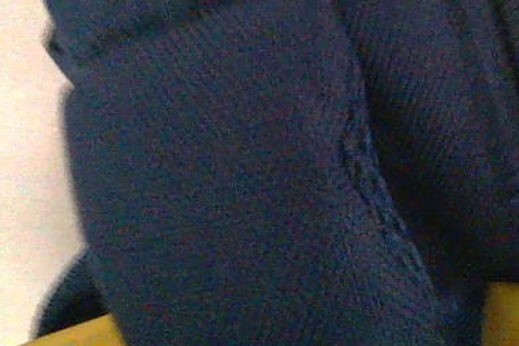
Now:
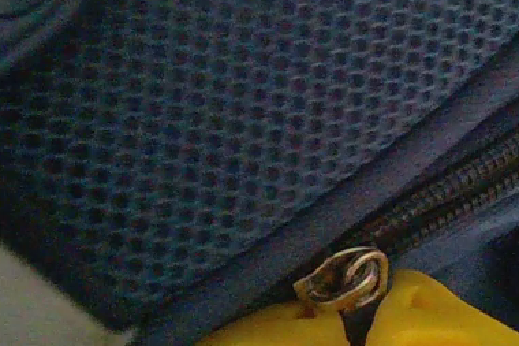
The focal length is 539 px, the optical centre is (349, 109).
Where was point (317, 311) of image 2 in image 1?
on the gripper
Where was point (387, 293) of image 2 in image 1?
on the gripper
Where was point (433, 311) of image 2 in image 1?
on the gripper
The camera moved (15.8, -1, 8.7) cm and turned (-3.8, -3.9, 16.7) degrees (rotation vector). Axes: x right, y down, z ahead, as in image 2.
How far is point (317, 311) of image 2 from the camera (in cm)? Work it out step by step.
Same point in image 1: it moves with the camera, so can't triangulate
Estimated depth ≈ 7.9 cm
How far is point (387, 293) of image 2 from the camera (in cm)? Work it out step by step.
Same point in image 1: it moves with the camera, so can't triangulate
Estimated depth ≈ 8.4 cm
